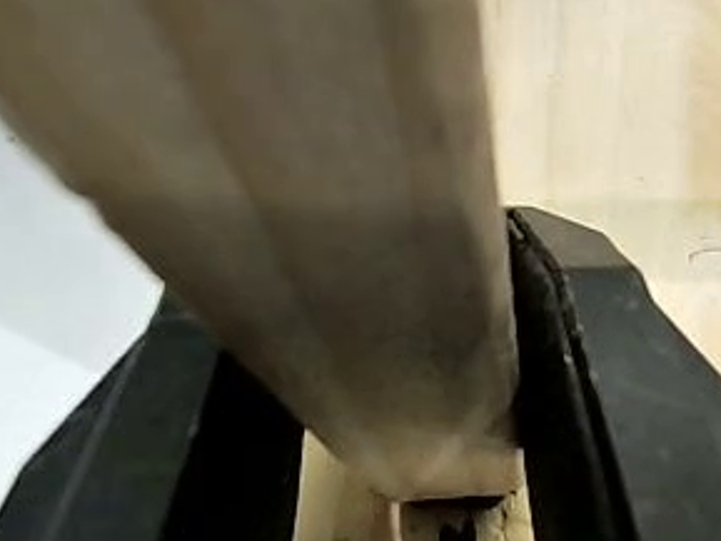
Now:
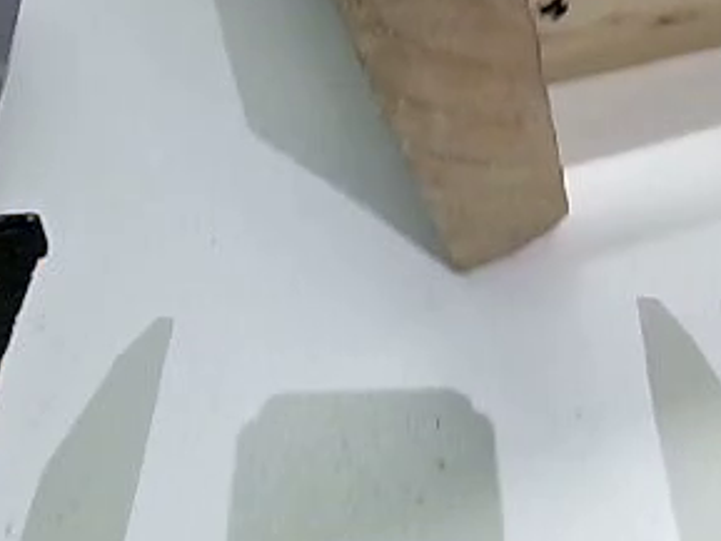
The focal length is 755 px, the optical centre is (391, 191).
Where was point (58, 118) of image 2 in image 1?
out of view
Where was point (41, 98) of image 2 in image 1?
out of view
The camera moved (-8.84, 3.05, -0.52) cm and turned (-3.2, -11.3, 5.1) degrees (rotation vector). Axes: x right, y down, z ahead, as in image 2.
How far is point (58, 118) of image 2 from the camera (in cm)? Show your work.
Match in image 1: out of view, so can't triangulate
Depth ~ 20.8 cm
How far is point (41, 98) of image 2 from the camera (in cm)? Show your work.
Match in image 1: out of view, so can't triangulate
Depth ~ 21.5 cm
